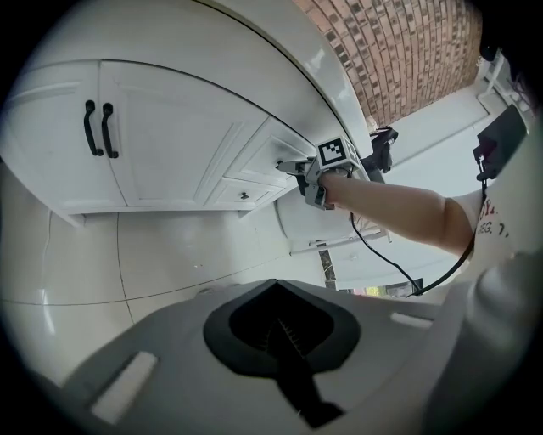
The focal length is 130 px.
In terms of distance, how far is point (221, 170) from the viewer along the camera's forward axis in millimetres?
334

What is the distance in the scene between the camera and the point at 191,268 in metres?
0.525

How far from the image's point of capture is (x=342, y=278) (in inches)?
51.16

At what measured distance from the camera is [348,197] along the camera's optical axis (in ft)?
0.831

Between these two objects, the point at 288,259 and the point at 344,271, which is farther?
the point at 344,271

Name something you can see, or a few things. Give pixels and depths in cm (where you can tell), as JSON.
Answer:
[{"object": "brick wall", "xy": [408, 51]}, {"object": "drawer", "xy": [270, 153], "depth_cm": 33.6}]

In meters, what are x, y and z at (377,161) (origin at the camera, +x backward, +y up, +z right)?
(-0.761, 0.401, 0.775)

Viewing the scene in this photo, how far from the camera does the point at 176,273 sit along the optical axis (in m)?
0.472

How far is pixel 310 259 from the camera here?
1.267 m

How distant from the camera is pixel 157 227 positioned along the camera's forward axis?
1.525 feet

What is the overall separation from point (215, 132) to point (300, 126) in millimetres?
195

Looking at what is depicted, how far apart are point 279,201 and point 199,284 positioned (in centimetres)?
83.4

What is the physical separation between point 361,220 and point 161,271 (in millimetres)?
1193

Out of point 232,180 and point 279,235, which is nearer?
point 232,180

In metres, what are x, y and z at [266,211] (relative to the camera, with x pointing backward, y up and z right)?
(-1.010, 0.028, -0.052)

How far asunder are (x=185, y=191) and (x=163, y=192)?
0.226 ft

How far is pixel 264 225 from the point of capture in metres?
0.952

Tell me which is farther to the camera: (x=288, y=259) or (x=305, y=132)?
(x=288, y=259)
